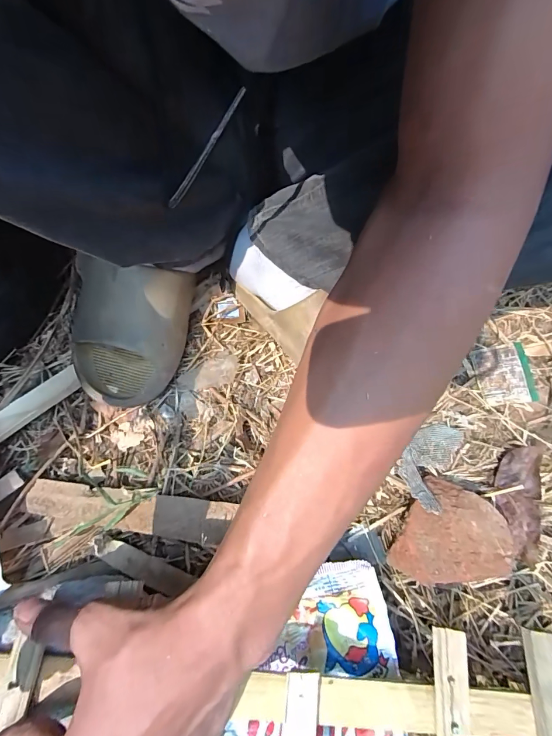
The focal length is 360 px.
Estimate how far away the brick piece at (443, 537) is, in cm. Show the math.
Edge pixels: (406, 518), (512, 571)
True span ≈ 9.4 cm
Span in the image = sqrt((512 - 406)^2 + (571 - 518)^2) = 119 px
Distance = focal length * true span / span in the image = 360 * 9.4 / 119 = 28.4 cm
